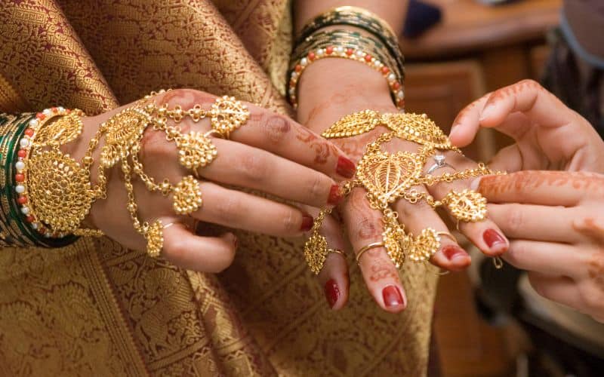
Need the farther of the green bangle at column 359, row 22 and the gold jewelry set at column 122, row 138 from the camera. The green bangle
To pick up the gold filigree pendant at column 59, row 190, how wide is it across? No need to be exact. 48 millimeters
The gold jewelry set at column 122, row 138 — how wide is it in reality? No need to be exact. 78 millimeters
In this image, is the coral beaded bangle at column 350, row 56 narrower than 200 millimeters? Yes
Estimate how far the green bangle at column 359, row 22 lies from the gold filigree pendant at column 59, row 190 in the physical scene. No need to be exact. 240 millimeters
